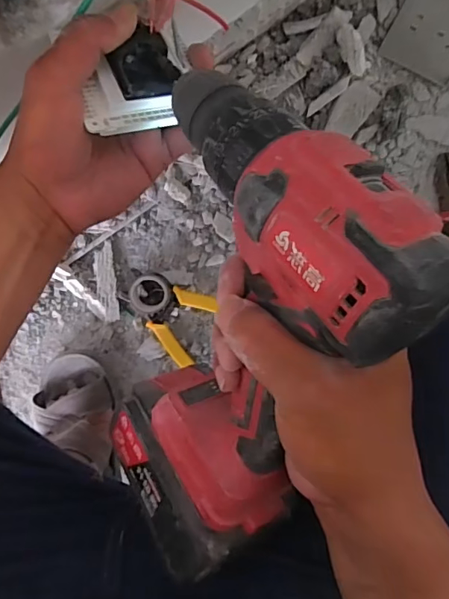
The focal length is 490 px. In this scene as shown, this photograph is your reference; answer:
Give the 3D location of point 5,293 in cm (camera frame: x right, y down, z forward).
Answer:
(-12.0, -0.4, 26.6)

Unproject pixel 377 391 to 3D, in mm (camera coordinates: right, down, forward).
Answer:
(62, 37, 203)

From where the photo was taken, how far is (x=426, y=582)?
0.703ft

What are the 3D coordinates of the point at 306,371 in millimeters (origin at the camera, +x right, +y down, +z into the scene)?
(32, 28, 197)

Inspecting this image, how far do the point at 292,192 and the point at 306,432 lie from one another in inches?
3.80

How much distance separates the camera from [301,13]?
19.81 inches

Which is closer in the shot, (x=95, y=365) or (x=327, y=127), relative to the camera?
(x=327, y=127)

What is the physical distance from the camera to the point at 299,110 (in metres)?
0.531

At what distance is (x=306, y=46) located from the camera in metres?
0.497

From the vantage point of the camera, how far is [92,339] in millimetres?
644

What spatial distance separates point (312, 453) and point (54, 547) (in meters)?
0.205

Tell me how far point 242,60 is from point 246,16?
0.179ft

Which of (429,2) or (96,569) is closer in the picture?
(96,569)

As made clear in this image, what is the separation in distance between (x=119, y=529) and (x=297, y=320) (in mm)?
205

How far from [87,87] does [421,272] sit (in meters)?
0.213

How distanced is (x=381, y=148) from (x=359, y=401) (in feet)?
1.424

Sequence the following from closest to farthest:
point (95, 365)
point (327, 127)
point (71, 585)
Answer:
point (71, 585) → point (327, 127) → point (95, 365)

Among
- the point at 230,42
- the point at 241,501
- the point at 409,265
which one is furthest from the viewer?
the point at 230,42

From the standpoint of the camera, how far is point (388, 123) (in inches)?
21.11

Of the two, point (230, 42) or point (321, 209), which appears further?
point (230, 42)

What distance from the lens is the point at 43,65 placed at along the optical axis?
243 millimetres

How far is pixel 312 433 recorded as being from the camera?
0.659 feet

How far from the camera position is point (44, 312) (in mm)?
637
